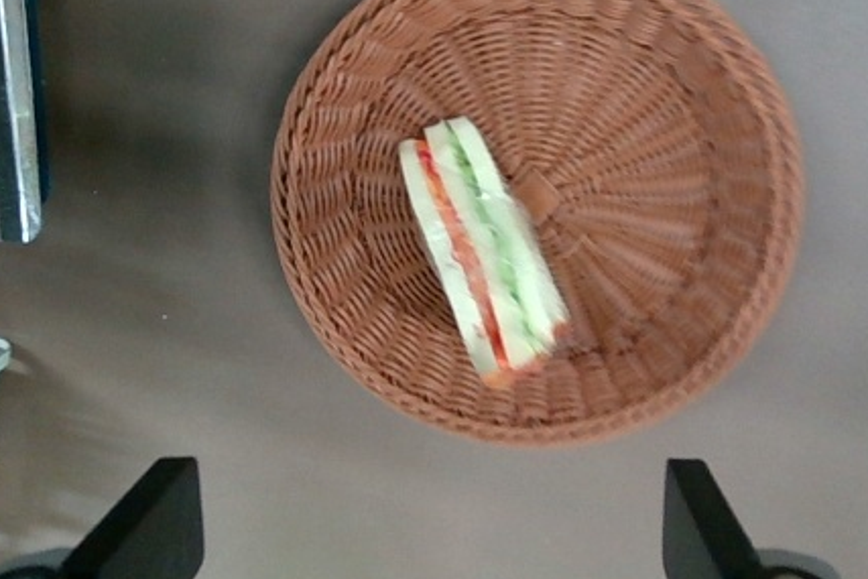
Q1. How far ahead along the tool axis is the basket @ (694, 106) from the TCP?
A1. Around 30.5cm to go.

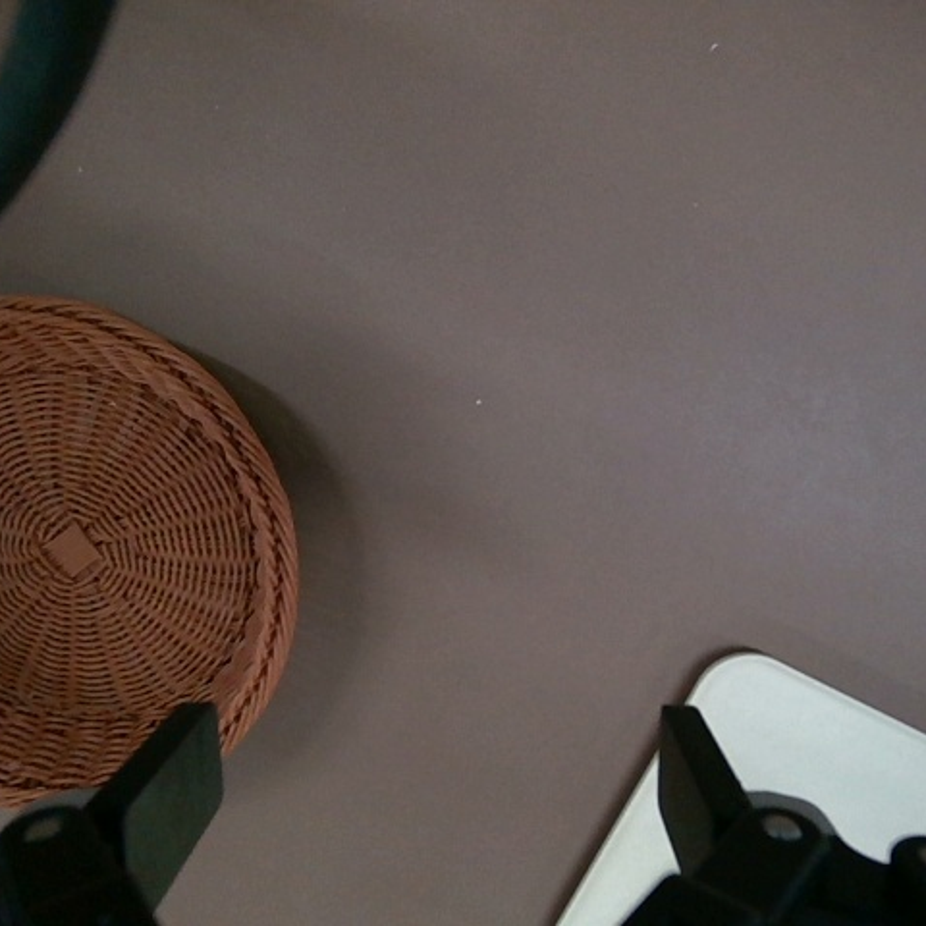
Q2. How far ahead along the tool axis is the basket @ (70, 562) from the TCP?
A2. Around 27.7cm to go.

